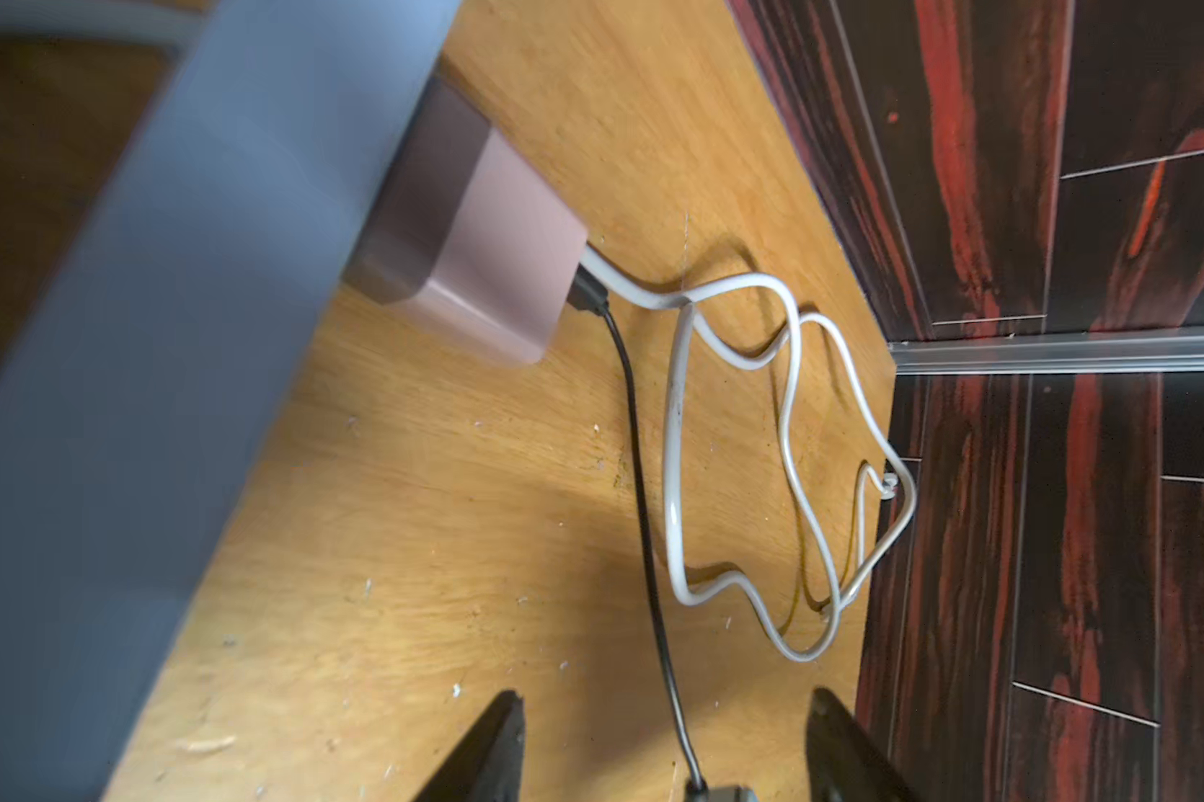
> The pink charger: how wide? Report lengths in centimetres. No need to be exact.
Approximately 5 centimetres
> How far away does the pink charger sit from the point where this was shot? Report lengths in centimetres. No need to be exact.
Approximately 10 centimetres
